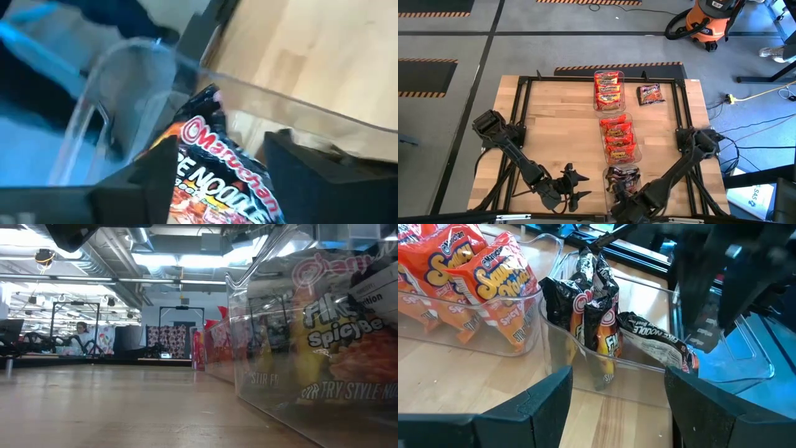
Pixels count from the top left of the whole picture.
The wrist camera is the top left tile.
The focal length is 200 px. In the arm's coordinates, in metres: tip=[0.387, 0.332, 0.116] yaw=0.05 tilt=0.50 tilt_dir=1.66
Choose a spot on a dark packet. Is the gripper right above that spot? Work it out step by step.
Dark packet: at (214, 180)
Spot straight below the gripper: (214, 145)
Gap right in the image ≈ 0.000 m
Gap up in the image ≈ -0.025 m
Image right, in the arm's axes = (cos(yaw), sin(yaw)) = (cos(0.05), sin(0.05)) = (0.999, 0.050)
Image up, in the arm's axes = (-sin(yaw), cos(yaw)) = (-0.050, 0.999)
Move = gap right × image right + gap up × image up = 0.000 × (0.999, 0.050) + (-0.025) × (-0.050, 0.999) = (0.001, -0.025) m
Target = tip + move = (0.387, 0.332) + (0.001, -0.025) = (0.388, 0.307) m
Distance to move = √(0.001² + (-0.025)²) = 0.025 m
Lined up (within 0.02 m)? 0.025 ≥ 0.02, so no
